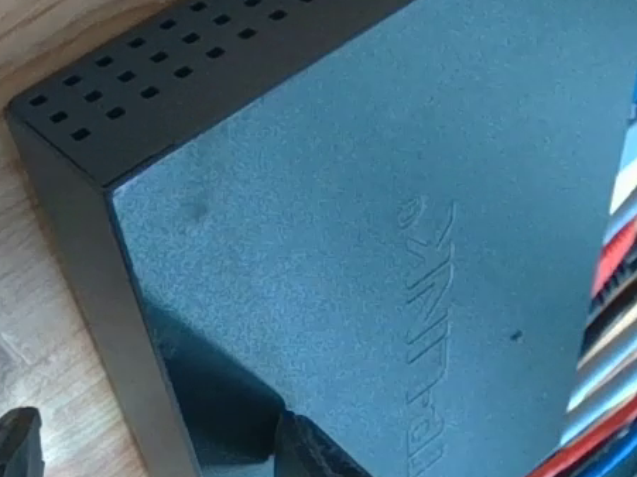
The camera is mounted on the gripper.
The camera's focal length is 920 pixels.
Range to the surface at [596, 431]? Answer in a sentence.
Along the camera's viewing axis, the surface at [596, 431] is 402mm out.
How big is the depth gap between the switch near [390, 184] and the surface at [194, 174]? Answer in a sentence.
In this image, the switch near [390, 184] is behind the surface at [194, 174] by roughly 27mm.
If you measured straight from the surface at [151, 285] to the surface at [411, 237] with a ruler, what would you get? Answer in a sentence.
Between the surface at [151, 285] and the surface at [411, 237], the distance is 48mm.
Please compare the surface at [411, 237] and the surface at [151, 285] and say which is nearer to the camera. Answer in a sentence.
Comparing how far the surface at [411, 237] and the surface at [151, 285] are from the camera, the nearer is the surface at [151, 285].
how far away is the surface at [161, 275] from the camera in this shot
Answer in a sentence.
The estimated depth of the surface at [161, 275] from the camera is 116mm.
distance camera the surface at [497, 3]
Answer in a sentence.
The surface at [497, 3] sits 133mm from the camera.
Depth to the surface at [287, 140], please. Answer in a sentence.
The distance between the lens and the surface at [287, 140] is 119mm.
